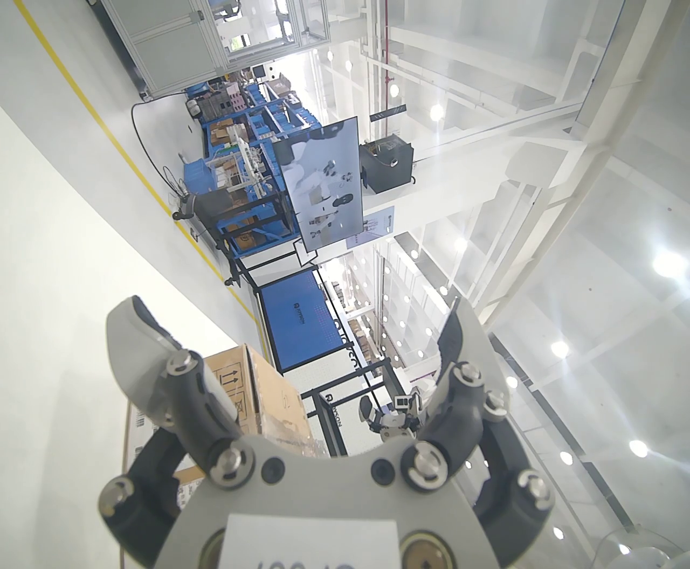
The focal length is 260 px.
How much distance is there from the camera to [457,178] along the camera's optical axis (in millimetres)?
3863

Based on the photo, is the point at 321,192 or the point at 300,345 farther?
the point at 300,345

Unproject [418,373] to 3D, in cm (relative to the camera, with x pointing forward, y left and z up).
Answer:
(558.0, -193.8, -184.2)

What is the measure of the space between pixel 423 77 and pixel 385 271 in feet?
12.09

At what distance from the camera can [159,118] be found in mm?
2777

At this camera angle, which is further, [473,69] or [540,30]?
[473,69]

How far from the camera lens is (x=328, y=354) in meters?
3.51

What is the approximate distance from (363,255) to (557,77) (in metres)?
4.11

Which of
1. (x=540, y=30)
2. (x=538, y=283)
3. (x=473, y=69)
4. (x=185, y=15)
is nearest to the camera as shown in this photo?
(x=185, y=15)

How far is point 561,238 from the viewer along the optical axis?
4304 millimetres

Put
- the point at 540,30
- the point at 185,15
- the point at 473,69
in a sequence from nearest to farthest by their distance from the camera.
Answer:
the point at 185,15
the point at 540,30
the point at 473,69

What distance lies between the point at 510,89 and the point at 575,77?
873 millimetres

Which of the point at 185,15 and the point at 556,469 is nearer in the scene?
the point at 185,15

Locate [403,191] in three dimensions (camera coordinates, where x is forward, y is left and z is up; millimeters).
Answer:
(3808, -1098, 1453)

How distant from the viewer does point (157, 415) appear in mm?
78

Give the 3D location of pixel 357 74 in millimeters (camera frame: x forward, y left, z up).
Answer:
(4776, -528, 4117)

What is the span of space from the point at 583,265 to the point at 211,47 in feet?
19.22

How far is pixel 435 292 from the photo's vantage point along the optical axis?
5.47 meters

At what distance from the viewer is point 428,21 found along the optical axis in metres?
3.85

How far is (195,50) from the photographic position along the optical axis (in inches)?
91.68

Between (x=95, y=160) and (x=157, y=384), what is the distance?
206.4cm

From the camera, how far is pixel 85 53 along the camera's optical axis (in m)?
1.61

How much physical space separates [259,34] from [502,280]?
534.5 cm
